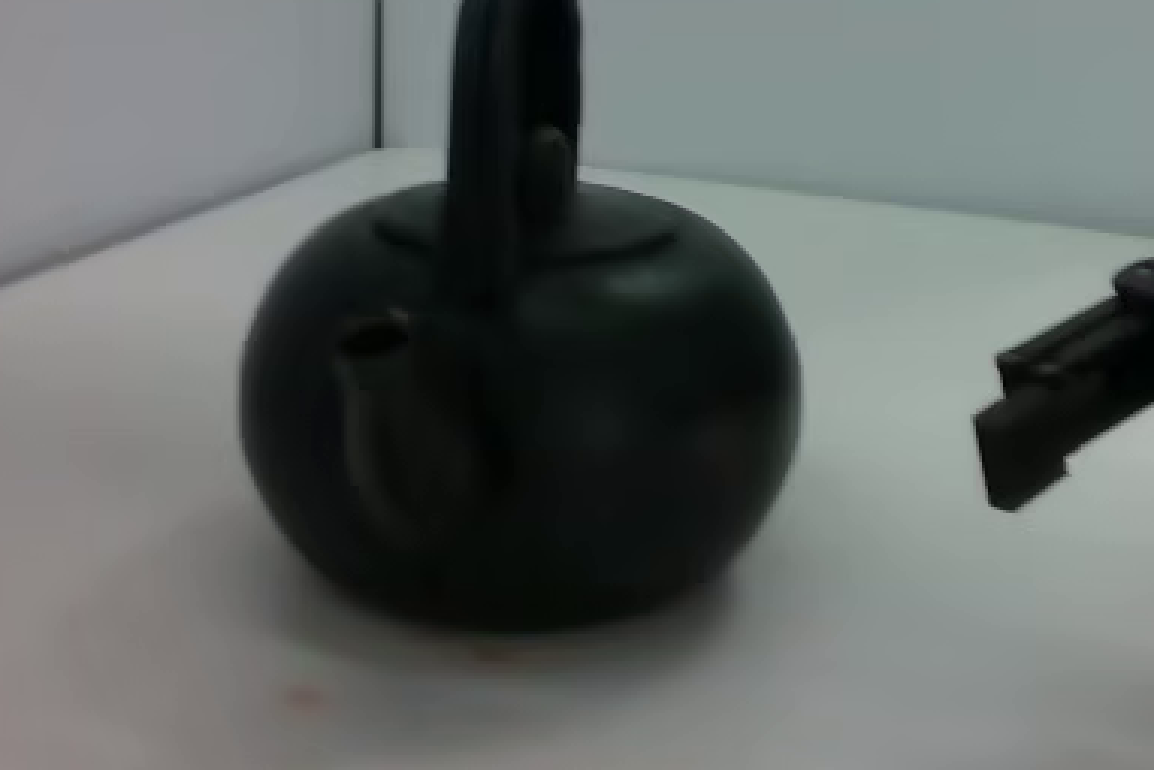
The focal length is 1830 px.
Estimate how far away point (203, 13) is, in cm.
77.2
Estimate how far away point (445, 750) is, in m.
0.373
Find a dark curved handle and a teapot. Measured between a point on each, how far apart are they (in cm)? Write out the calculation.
Dark curved handle: at (518, 34), depth ≈ 39.9 cm
Teapot: at (518, 375), depth ≈ 38.8 cm
Difference across the image ≈ 7.3 cm
Depth difference = 39.9 − 38.8 = 1.1 cm
Distance = √(difference across the image² + depth difference²) = √(7.3² + 1.1²) = 7.4 cm
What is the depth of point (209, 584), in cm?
44.1
